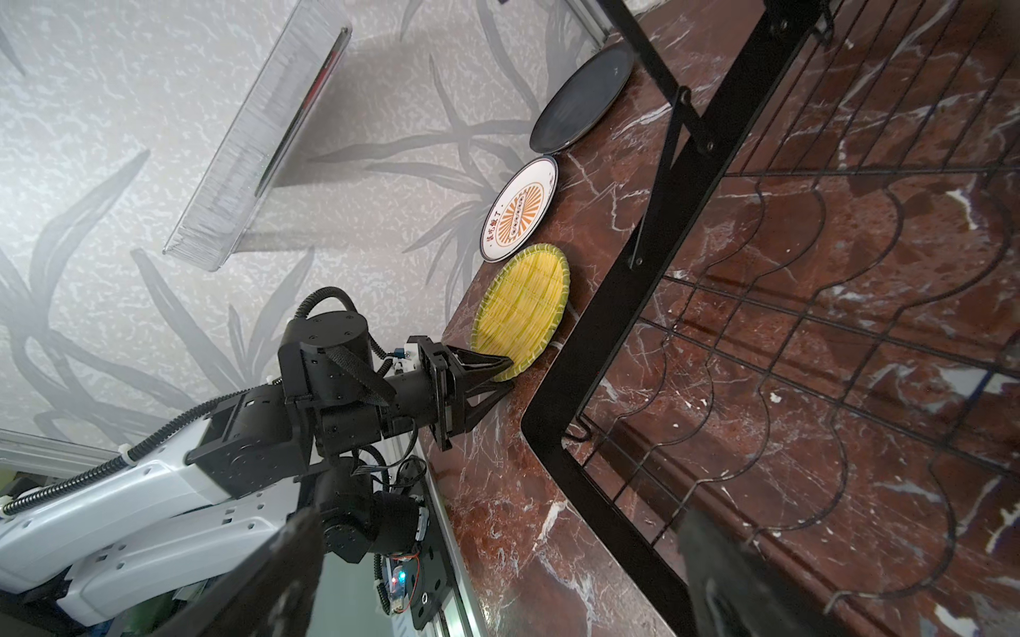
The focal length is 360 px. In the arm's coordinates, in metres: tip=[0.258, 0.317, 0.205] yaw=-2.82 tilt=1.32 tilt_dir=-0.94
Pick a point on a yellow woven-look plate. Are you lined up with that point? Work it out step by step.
Yellow woven-look plate: pixel (518, 315)
Where the gripper would land, going straight down: (778, 594)
Error right in the image ≈ -0.170 m
Error up in the image ≈ 0.290 m
Image right, in the arm's axes = (cos(yaw), sin(yaw)) = (cos(-2.82), sin(-2.82)) = (-0.949, -0.316)
Image up, in the arm's axes = (-sin(yaw), cos(yaw)) = (0.316, -0.949)
Move = error right × image right + error up × image up = -0.170 × (-0.949, -0.316) + 0.290 × (0.316, -0.949) = (0.253, -0.221) m
Target = tip + move = (0.258, 0.317) + (0.253, -0.221) = (0.511, 0.096) m
Distance to move = √(0.253² + (-0.221)²) = 0.336 m
Lined up (within 0.02 m)? 0.336 ≥ 0.02, so no
